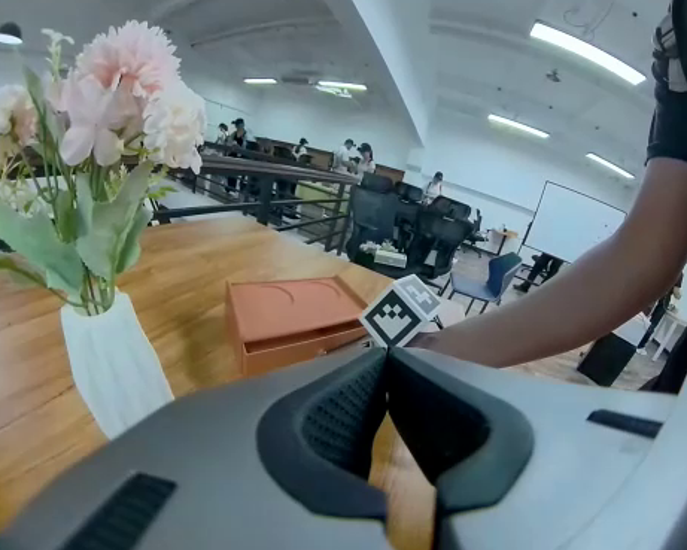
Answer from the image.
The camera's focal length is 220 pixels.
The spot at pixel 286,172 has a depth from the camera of 132.1 centimeters.
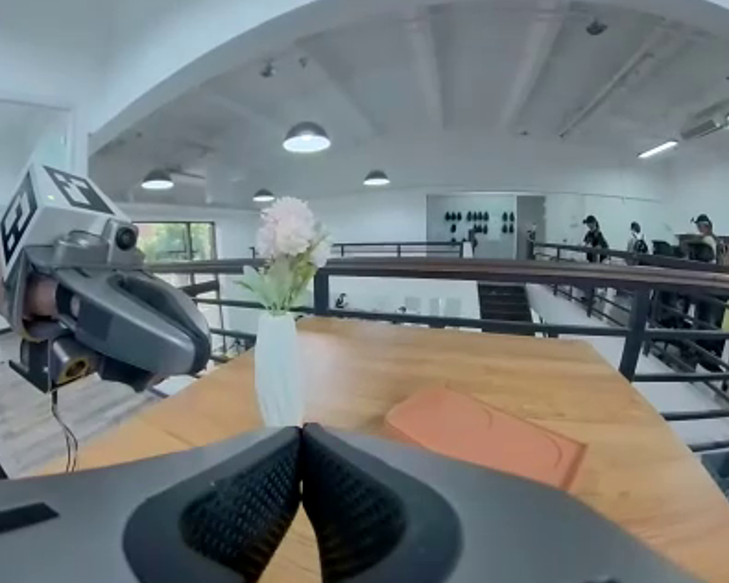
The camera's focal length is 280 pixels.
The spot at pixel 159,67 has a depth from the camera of 117.5 centimeters.
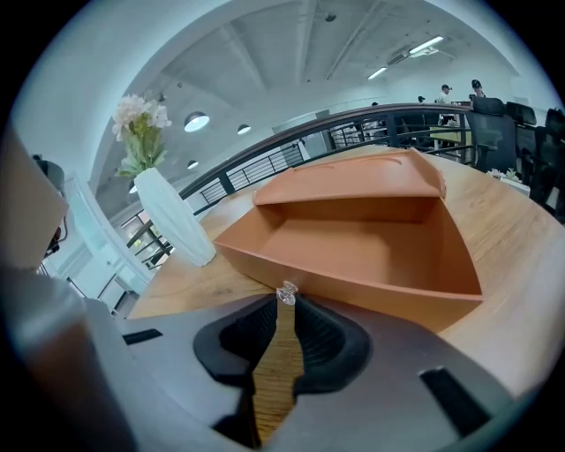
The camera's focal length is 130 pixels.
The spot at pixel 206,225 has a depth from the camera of 53.1 centimeters.
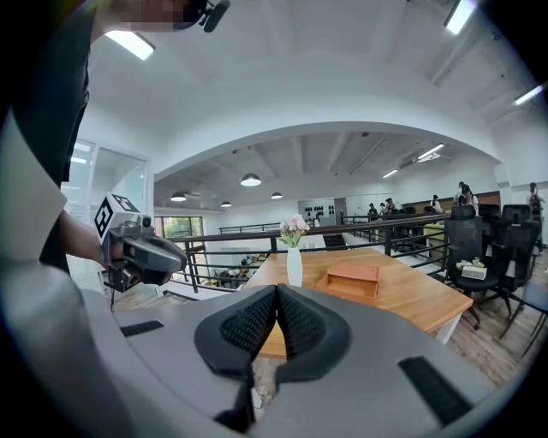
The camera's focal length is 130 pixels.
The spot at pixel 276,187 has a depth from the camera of 656.1 centimeters.
